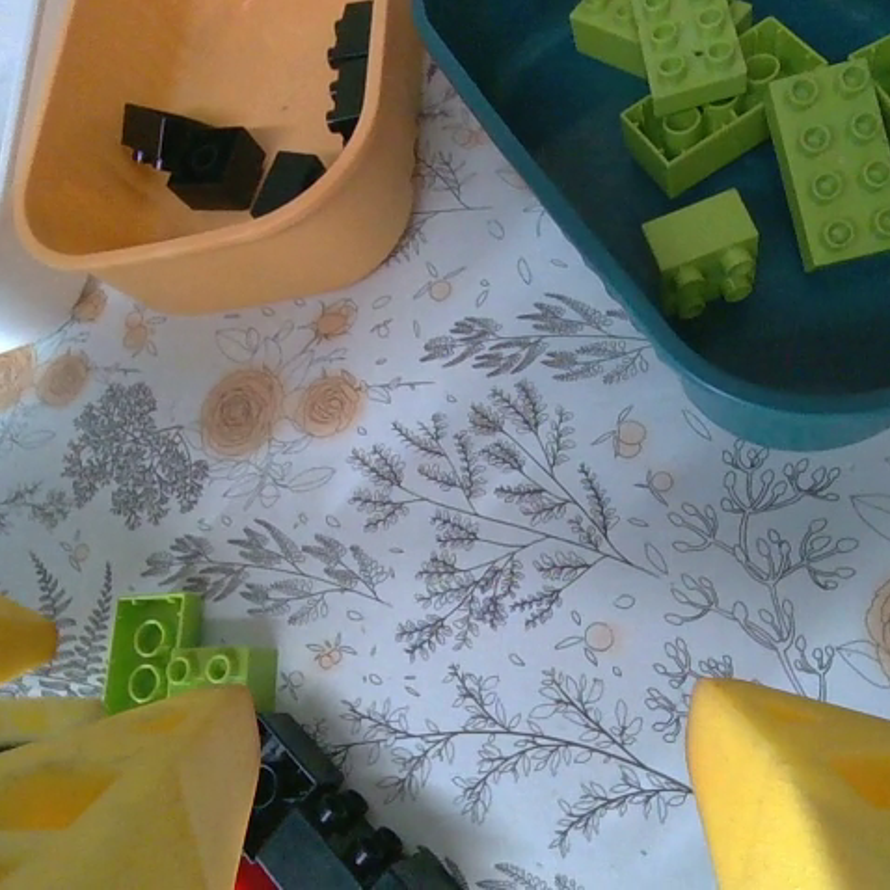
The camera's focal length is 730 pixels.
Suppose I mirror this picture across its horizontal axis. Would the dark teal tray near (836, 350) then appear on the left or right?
Right.
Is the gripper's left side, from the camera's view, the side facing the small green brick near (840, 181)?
No.
